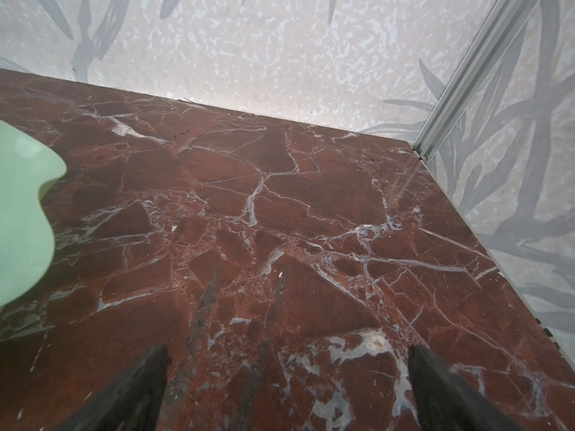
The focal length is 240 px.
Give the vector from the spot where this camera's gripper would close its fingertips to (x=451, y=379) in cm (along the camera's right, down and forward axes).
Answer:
(5.1, -0.5, -2.1)

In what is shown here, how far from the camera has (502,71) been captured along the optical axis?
364 millimetres

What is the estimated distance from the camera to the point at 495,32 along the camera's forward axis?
1.176 feet

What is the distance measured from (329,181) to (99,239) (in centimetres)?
24.3

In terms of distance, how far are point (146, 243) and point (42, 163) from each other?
81 millimetres

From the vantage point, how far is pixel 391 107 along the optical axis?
447mm

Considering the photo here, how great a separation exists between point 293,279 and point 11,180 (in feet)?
0.67

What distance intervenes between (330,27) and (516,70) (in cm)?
27.0

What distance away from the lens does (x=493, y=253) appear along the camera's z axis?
35.5cm

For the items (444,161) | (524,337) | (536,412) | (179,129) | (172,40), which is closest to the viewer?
(536,412)

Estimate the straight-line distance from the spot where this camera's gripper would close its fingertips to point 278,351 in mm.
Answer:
81

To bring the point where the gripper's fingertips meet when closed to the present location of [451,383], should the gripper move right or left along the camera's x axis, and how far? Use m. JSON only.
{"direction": "right", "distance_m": 0.050}

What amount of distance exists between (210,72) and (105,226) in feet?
0.95

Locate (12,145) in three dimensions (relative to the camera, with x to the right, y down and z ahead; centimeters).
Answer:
(-18.0, -4.3, 15.6)

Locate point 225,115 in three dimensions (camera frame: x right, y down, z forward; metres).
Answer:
(-0.095, -0.142, 0.369)

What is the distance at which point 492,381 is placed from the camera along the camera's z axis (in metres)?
0.18

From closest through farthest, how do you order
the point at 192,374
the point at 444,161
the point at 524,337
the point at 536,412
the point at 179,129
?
the point at 192,374 < the point at 536,412 < the point at 524,337 < the point at 179,129 < the point at 444,161

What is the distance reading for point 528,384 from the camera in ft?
0.62

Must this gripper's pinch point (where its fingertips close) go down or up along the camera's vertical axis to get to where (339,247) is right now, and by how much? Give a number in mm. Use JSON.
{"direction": "up", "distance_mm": 21}

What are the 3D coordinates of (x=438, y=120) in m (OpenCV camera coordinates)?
(0.274, -0.162, 0.445)

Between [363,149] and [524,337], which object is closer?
[524,337]

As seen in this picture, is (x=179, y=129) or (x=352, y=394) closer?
(x=352, y=394)

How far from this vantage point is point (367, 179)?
0.33 m

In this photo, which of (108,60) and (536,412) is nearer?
(536,412)

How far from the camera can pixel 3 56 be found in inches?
13.86

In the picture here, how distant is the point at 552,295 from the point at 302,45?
44.6 centimetres

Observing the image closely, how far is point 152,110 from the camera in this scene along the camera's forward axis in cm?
33.6
